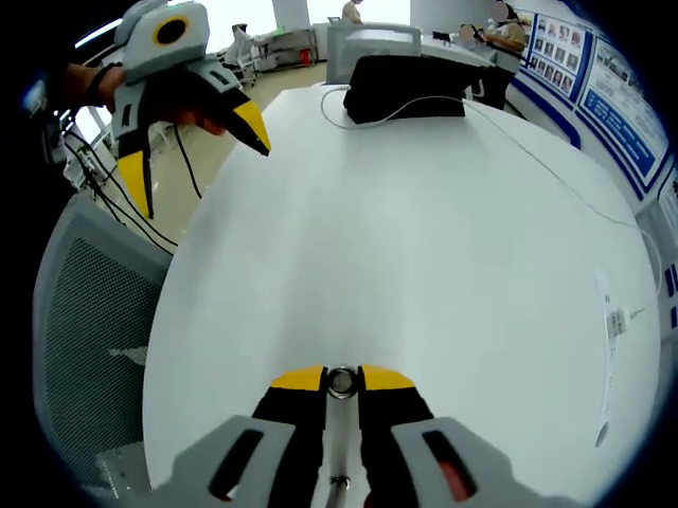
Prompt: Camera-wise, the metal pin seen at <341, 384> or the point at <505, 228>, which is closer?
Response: the metal pin seen at <341, 384>

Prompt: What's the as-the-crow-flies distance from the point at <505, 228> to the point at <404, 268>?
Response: about 14 cm

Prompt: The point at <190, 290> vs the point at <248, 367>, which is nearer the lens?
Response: the point at <248, 367>

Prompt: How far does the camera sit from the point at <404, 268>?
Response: about 19 cm

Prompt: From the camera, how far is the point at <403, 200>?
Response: about 22 cm

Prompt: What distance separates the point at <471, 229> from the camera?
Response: about 20 cm

